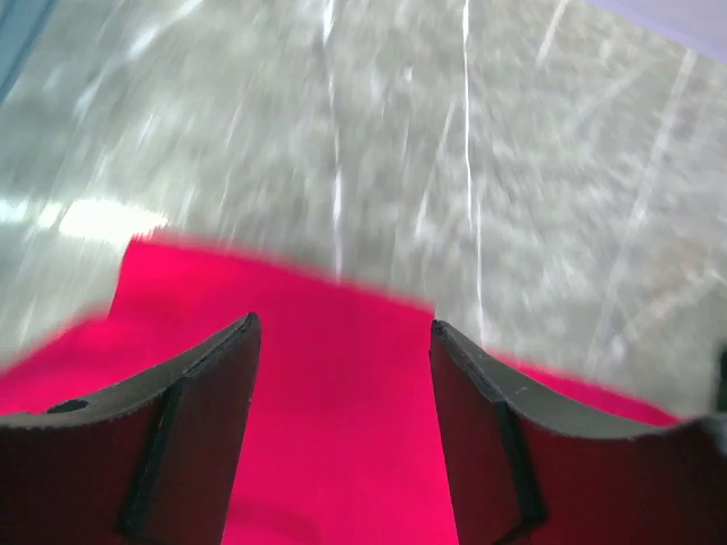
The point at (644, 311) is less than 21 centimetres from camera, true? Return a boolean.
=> false
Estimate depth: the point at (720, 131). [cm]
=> roughly 41.4 centimetres
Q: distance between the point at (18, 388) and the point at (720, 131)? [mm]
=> roughly 579 millimetres
